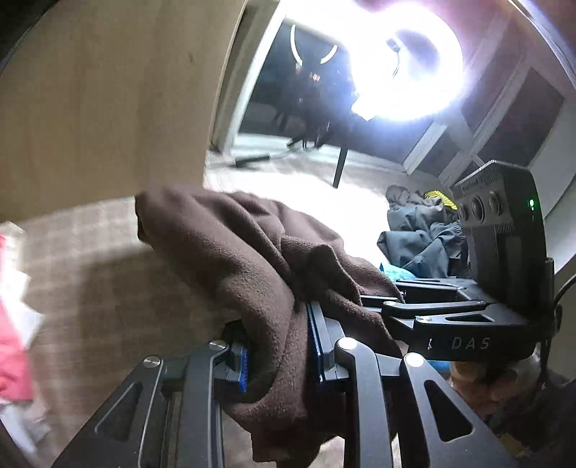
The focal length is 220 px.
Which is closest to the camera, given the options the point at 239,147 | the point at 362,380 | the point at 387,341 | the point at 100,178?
the point at 362,380

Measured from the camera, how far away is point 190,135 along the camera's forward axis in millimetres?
261

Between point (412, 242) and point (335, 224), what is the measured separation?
176 mm

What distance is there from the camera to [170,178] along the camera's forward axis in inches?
11.54

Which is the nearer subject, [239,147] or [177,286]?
[177,286]

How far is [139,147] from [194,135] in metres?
0.082

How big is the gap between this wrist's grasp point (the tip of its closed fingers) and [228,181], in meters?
0.331

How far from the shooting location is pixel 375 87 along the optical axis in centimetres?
34.6

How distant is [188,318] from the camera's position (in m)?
0.221

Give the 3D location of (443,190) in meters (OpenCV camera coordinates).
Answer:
(0.940, -0.313, 1.058)

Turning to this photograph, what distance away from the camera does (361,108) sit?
0.399m

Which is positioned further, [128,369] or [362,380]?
[128,369]

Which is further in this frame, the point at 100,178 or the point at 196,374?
the point at 100,178

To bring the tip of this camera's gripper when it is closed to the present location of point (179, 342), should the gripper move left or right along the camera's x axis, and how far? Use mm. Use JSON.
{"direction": "left", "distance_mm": 114}

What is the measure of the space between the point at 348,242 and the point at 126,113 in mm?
425

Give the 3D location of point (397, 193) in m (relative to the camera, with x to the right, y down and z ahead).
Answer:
(0.347, -0.153, 0.620)

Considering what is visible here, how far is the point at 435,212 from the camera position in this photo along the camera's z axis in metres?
0.451

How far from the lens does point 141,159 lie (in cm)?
24.6

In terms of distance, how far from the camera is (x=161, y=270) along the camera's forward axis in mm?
241

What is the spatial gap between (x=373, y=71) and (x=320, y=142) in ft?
0.851

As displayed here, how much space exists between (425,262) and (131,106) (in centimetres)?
55.4

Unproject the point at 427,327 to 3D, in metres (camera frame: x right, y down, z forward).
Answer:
(0.075, 0.045, 0.093)

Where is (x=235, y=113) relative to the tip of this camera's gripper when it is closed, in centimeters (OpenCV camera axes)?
(-10.1, -29.5, 25.4)

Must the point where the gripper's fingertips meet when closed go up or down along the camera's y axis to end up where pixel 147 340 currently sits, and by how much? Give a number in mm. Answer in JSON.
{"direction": "down", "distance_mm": 70}

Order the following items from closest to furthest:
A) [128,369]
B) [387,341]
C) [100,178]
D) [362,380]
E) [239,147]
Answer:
[362,380] → [387,341] → [128,369] → [100,178] → [239,147]

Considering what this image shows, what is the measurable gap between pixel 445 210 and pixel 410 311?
0.486 metres

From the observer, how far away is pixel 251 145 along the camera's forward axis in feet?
1.611
